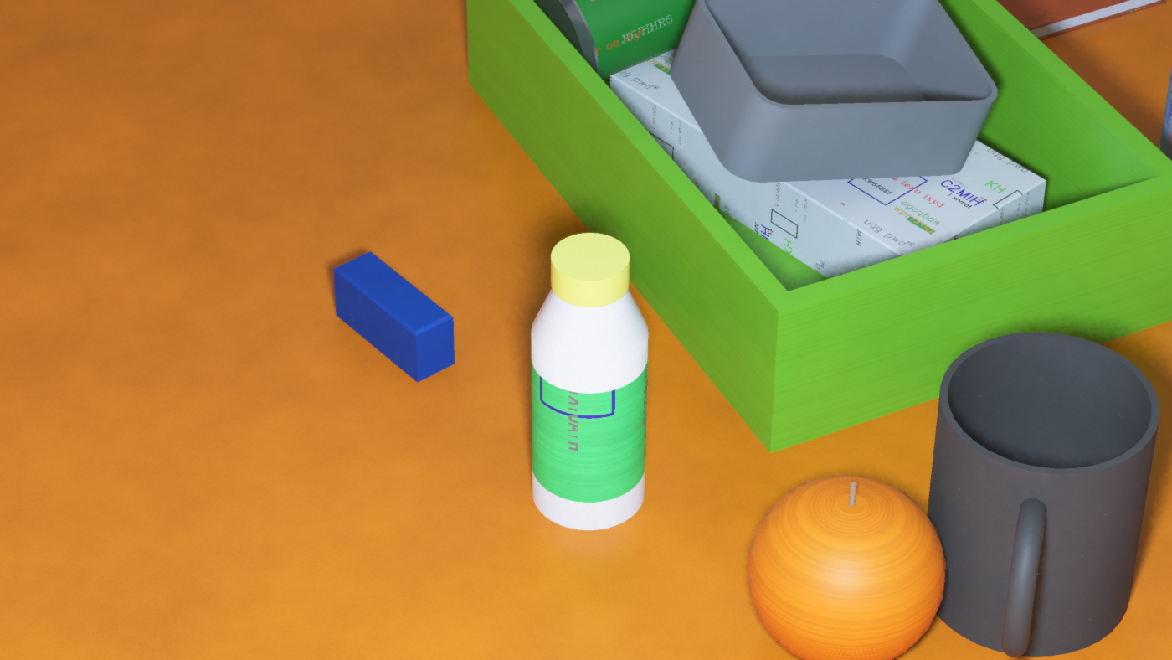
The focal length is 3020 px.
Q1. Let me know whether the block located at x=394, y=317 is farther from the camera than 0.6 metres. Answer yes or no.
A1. Yes

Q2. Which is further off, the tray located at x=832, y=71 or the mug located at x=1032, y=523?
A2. The tray

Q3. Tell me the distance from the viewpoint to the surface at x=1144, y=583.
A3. 1.19 metres

